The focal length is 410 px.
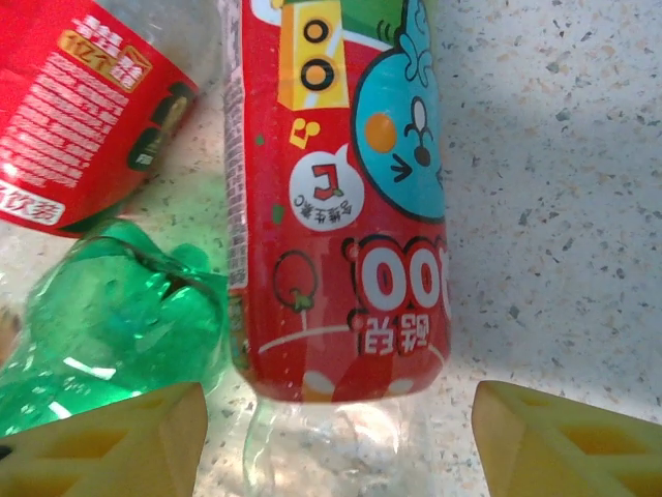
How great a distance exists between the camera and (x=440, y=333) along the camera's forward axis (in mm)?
96

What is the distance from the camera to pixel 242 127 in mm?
96

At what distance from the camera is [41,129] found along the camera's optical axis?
10.8 centimetres

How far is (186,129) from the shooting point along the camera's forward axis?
0.163m

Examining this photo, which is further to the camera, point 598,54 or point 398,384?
point 598,54

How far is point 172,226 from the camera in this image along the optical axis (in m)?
0.162

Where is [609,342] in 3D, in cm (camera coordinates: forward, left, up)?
(12.9, -8.9, -2.9)

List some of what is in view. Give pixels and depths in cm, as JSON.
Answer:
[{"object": "cartoon-label bottle", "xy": [341, 207], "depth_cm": 8.6}]

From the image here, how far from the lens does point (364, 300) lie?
0.086 metres

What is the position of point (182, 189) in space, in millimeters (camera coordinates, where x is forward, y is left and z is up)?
(162, 60, 25)

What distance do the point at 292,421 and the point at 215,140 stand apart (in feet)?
0.367

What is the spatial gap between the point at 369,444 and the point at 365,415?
10mm

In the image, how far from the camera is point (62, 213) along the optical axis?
120 millimetres

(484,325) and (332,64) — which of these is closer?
(332,64)

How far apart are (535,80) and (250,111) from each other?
102 mm

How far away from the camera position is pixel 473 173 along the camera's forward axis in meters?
0.140

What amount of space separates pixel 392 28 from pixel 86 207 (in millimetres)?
104

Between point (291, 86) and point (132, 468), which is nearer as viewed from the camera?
point (132, 468)
